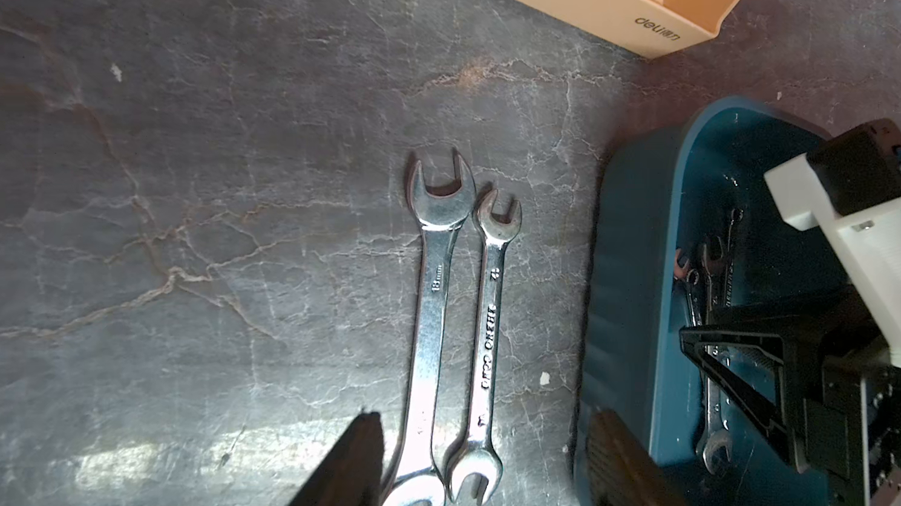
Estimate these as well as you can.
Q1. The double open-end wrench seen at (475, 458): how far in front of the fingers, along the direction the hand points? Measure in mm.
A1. 69

